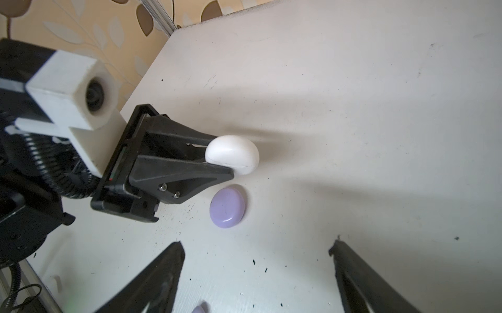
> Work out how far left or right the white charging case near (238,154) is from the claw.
Left: 1.4 cm
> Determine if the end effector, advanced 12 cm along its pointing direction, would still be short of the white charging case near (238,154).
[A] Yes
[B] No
[B]
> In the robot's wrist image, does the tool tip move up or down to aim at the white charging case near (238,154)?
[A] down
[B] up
[B]
